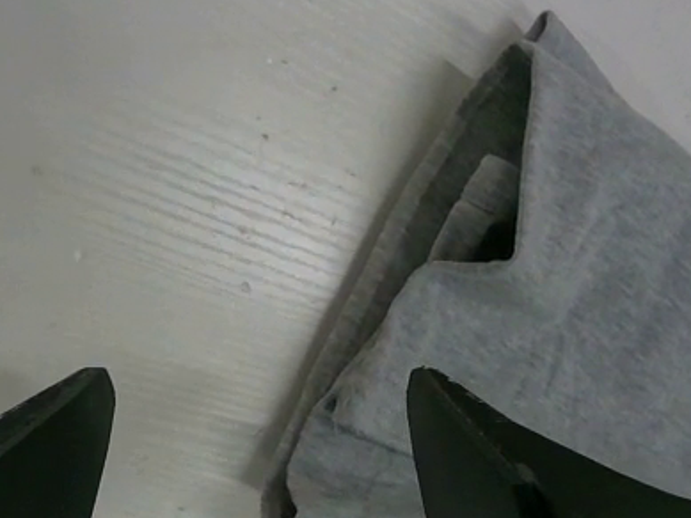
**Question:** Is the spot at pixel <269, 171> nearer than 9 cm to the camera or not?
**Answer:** no

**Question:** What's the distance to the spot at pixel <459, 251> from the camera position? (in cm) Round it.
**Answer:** 22 cm

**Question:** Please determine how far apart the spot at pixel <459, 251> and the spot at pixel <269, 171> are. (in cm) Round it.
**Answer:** 6 cm

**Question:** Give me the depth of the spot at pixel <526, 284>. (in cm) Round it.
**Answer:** 21 cm

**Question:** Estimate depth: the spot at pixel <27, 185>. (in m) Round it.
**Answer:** 0.18 m

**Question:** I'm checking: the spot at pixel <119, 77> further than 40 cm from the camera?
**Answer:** no

